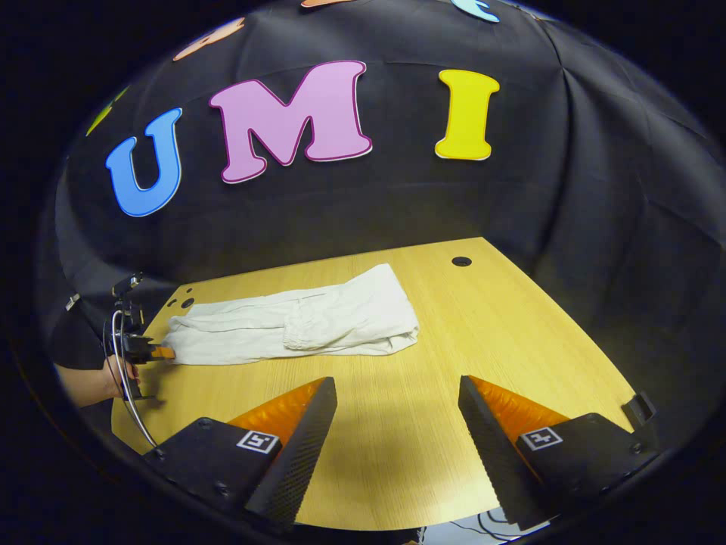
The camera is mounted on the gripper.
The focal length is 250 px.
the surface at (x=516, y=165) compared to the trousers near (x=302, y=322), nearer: trousers near (x=302, y=322)
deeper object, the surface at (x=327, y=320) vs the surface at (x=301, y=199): surface at (x=301, y=199)
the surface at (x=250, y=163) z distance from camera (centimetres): 47.0
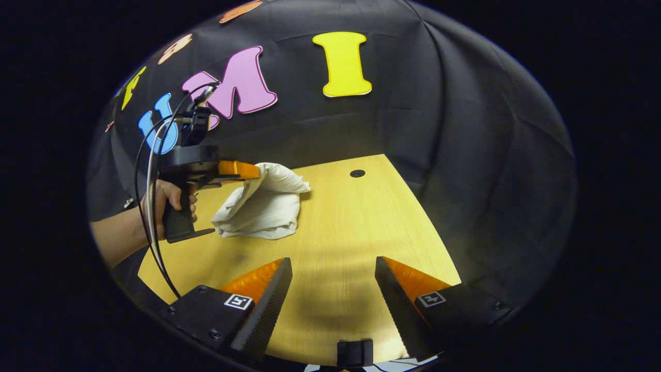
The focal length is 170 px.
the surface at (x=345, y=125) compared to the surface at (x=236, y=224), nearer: surface at (x=236, y=224)
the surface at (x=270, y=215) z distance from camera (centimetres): 40.6
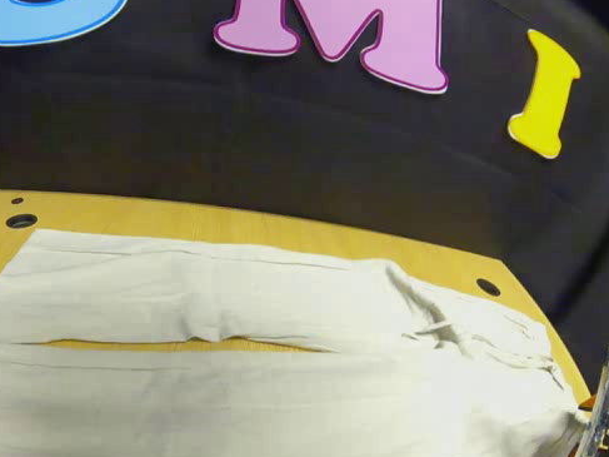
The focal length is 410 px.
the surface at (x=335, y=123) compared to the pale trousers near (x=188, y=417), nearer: pale trousers near (x=188, y=417)
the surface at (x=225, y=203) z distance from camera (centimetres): 70.2
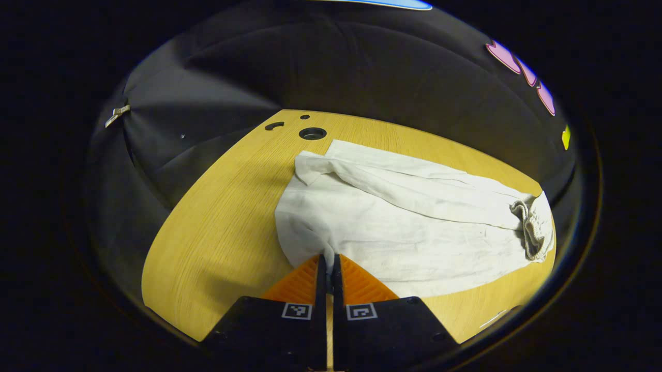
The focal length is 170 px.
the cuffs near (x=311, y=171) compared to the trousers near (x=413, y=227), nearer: trousers
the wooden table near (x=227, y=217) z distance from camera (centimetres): 16.7
